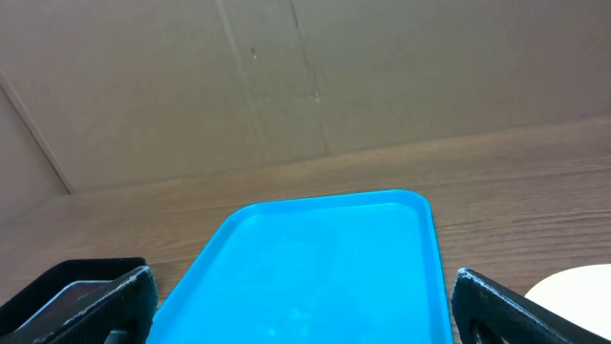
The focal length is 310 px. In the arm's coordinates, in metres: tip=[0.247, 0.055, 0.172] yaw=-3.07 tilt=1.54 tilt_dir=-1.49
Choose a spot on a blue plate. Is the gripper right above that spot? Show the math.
Blue plate: pixel (315, 271)
Going straight down, the gripper lands: below the image
Offset right in the image ≈ -0.037 m
Offset up in the image ≈ 0.197 m
Image right, in the arm's axes = (cos(yaw), sin(yaw)) = (cos(-3.07), sin(-3.07)) = (-0.997, -0.072)
Image up, in the arm's axes = (-sin(yaw), cos(yaw)) = (0.072, -0.997)
Move = offset right × image right + offset up × image up = -0.037 × (-0.997, -0.072) + 0.197 × (0.072, -0.997) = (0.051, -0.194) m
New position = tip + move = (0.247, 0.055) + (0.051, -0.194) = (0.298, -0.139) m
Length of the move = √(0.051² + (-0.194)²) = 0.201 m
Lined up (within 0.02 m)? 0.201 ≥ 0.02, so no
